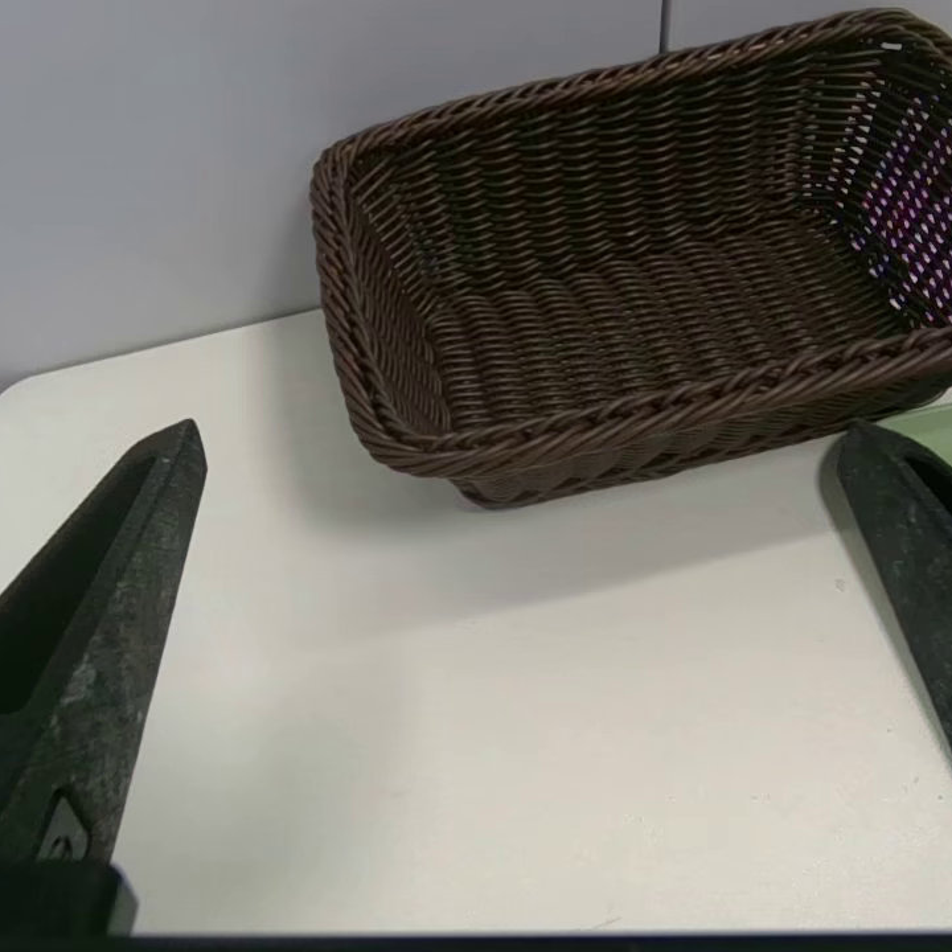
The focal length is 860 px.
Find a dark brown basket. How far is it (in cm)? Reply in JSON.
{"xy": [680, 255], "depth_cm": 46.0}
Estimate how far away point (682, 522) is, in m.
0.386
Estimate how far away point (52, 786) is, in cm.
7.2
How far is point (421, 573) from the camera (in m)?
0.393
